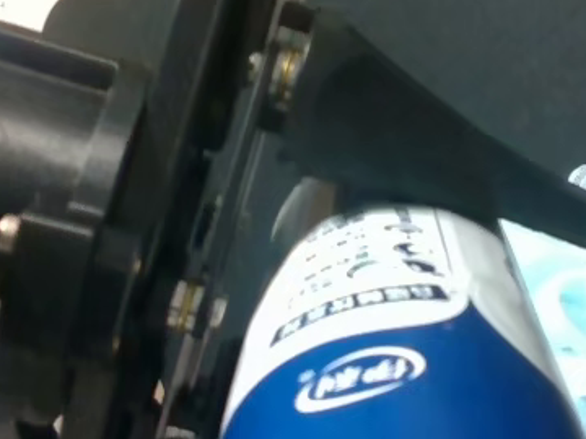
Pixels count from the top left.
(1) In this picture, how far from the camera is the point at (150,44)?
[a] 22 inches [b] 39 inches [c] 69 inches
Solution: a
(2) Which is farther away in this picture, the point at (572,312) or the point at (542,36)?
[a] the point at (542,36) [b] the point at (572,312)
Solution: a
(3) how far apart the point at (583,363) and the point at (542,36)
[a] 3 inches [b] 11 inches [c] 5 inches [d] 7 inches
Solution: d
(4) Farther one, the point at (583,363) or the point at (562,152)?
[a] the point at (562,152) [b] the point at (583,363)
Solution: a
(5) What distance separates the point at (562,152) from the point at (572,312)?
[a] 5 inches [b] 3 inches
Solution: a
(6) how far the point at (467,109) from the point at (150,44)
[a] 17 inches [b] 9 inches
Solution: b
(7) Depth reading at the point at (467,109)?
[a] 17 inches [b] 28 inches
Solution: a
(8) What's the range from the camera to the point at (536,75)?
[a] 16 inches [b] 28 inches [c] 9 inches [d] 5 inches
Solution: a
